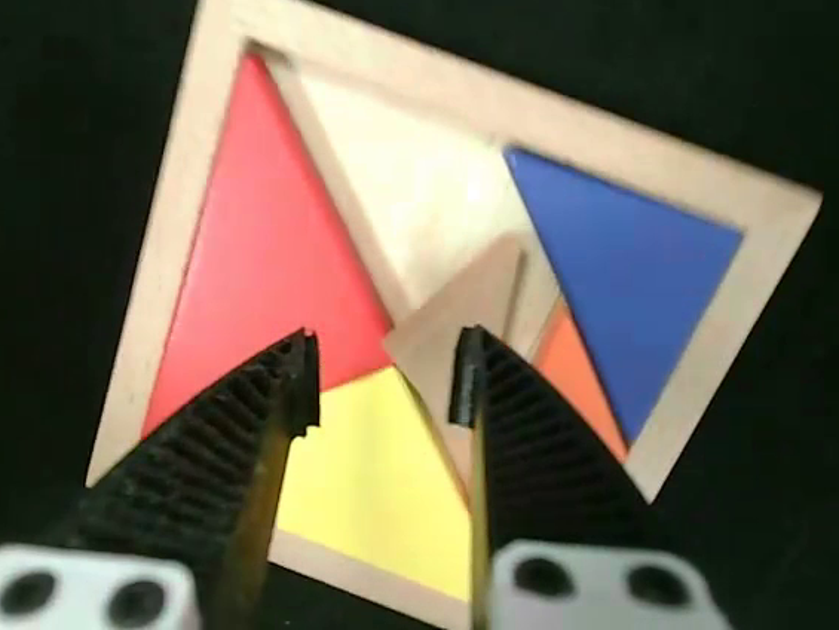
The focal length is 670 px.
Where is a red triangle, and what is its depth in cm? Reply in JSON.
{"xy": [262, 275], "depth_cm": 14.5}
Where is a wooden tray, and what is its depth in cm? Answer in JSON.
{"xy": [492, 86], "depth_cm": 13.1}
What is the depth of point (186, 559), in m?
0.08
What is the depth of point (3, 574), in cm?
7.4
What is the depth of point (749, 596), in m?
0.16
